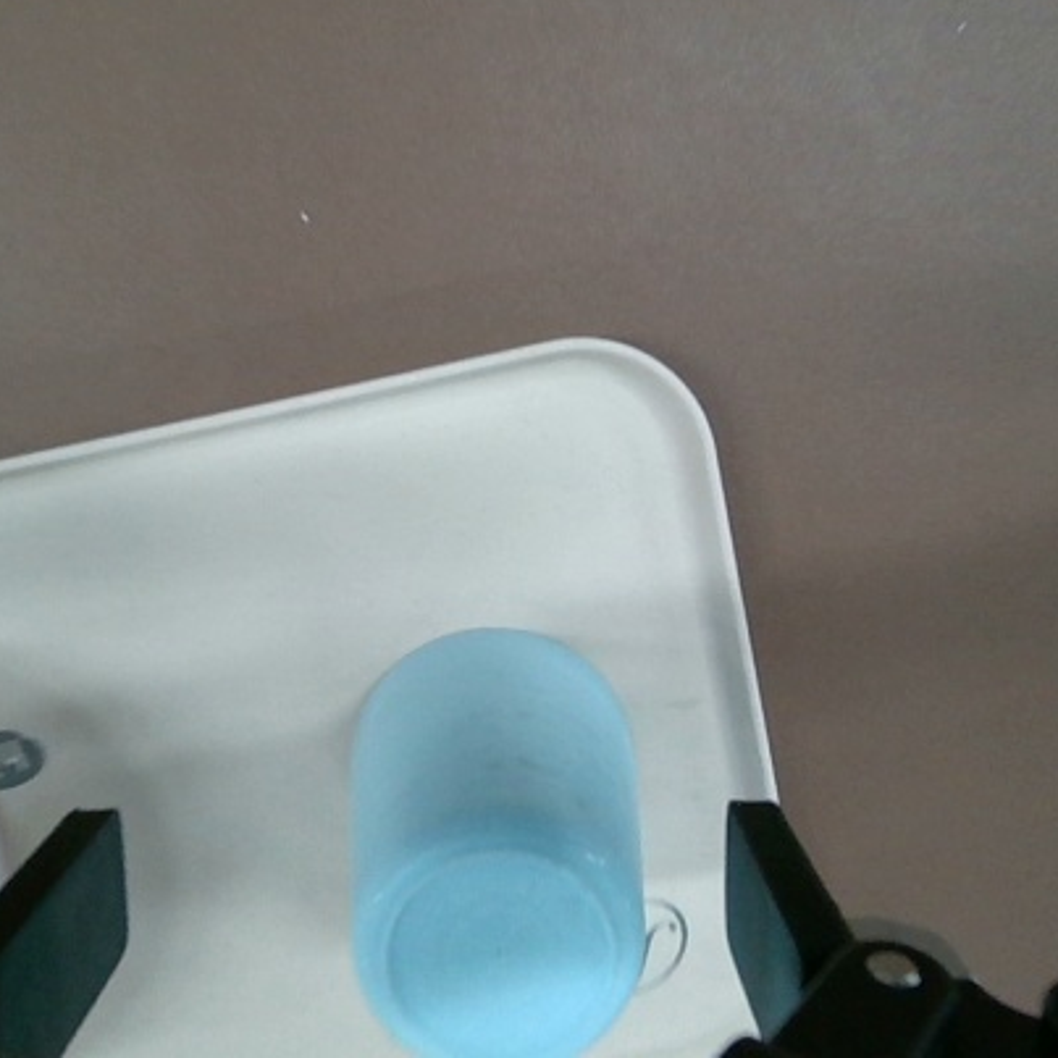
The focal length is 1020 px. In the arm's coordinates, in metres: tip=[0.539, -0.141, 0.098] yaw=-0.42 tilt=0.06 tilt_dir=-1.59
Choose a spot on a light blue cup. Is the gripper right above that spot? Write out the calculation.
Light blue cup: at (494, 767)
Spot straight below the gripper: (445, 624)
Error right in the image ≈ 0.012 m
Error up in the image ≈ -0.007 m
Image right, in the arm's axes = (cos(yaw), sin(yaw)) = (cos(-0.42), sin(-0.42)) = (0.913, -0.408)
Image up, in the arm's axes = (-sin(yaw), cos(yaw)) = (0.408, 0.913)
Move = error right × image right + error up × image up = 0.012 × (0.913, -0.408) + (-0.007) × (0.408, 0.913) = (0.008, -0.011) m
Target = tip + move = (0.539, -0.141) + (0.008, -0.011) = (0.547, -0.152) m
Distance to move = √(0.008² + (-0.011)²) = 0.014 m
Lined up (within 0.02 m)? 0.014 < 0.02, so yes
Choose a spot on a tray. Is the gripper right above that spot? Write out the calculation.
Tray: at (174, 605)
Spot straight below the gripper: (445, 624)
Error right in the image ≈ -0.069 m
Error up in the image ≈ 0.007 m
Image right, in the arm's axes = (cos(yaw), sin(yaw)) = (cos(-0.42), sin(-0.42)) = (0.913, -0.408)
Image up, in the arm's axes = (-sin(yaw), cos(yaw)) = (0.408, 0.913)
Move = error right × image right + error up × image up = -0.069 × (0.913, -0.408) + 0.007 × (0.408, 0.913) = (-0.060, 0.035) m
Target = tip + move = (0.539, -0.141) + (-0.060, 0.035) = (0.479, -0.106) m
Distance to move = √((-0.060)² + 0.035²) = 0.069 m
Lined up (within 0.02 m)? 0.069 ≥ 0.02, so no
